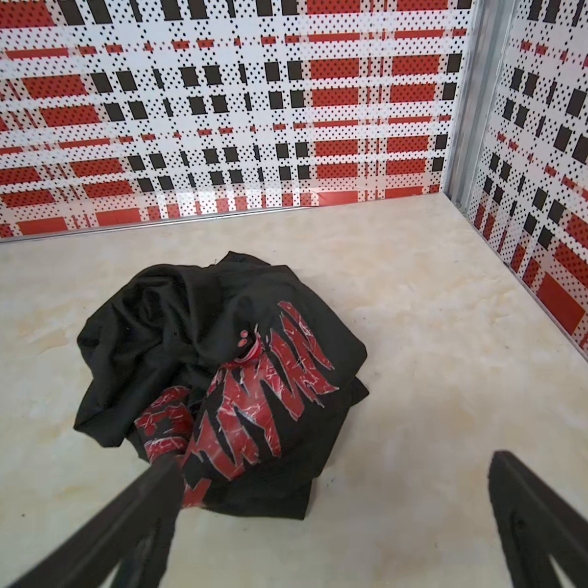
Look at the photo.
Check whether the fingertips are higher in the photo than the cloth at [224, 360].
no

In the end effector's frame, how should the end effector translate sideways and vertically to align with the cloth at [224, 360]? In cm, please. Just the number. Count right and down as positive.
(-7.6, 5.6)

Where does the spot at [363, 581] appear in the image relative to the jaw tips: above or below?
below

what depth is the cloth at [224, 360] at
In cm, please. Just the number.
22.5

